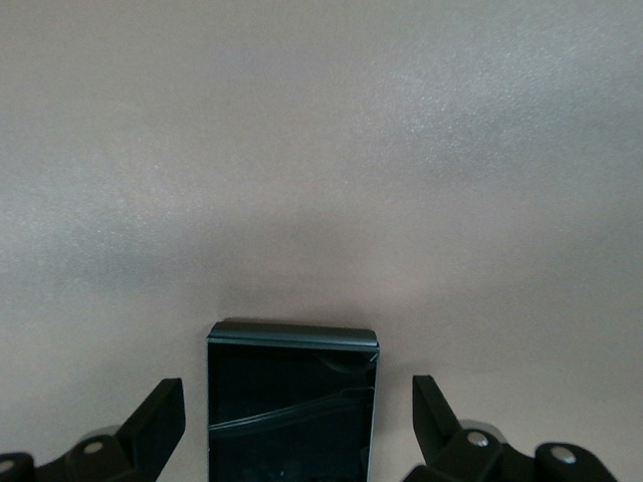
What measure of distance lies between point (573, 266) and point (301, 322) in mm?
120

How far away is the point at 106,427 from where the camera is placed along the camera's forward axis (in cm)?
18.0

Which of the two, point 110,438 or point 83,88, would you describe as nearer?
point 110,438

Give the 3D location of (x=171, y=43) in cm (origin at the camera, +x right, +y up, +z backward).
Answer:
(-6.2, 8.0, -15.6)

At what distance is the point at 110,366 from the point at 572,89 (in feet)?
0.76

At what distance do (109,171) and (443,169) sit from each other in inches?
5.55

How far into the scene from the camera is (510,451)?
0.346ft

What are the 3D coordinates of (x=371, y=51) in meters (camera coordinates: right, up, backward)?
(0.019, 0.077, -0.155)

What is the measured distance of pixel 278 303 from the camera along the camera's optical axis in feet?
0.56

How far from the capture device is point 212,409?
0.16 meters

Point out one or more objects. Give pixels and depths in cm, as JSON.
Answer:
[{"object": "black phone", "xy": [291, 403], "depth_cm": 16.2}]

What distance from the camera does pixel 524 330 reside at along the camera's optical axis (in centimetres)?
17.1

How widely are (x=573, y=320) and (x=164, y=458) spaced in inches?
6.82

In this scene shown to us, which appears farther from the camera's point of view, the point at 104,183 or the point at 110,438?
the point at 104,183

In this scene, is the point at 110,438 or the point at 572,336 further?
the point at 572,336

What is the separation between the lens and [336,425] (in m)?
0.16

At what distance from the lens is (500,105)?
0.16 m

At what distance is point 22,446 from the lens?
0.602ft
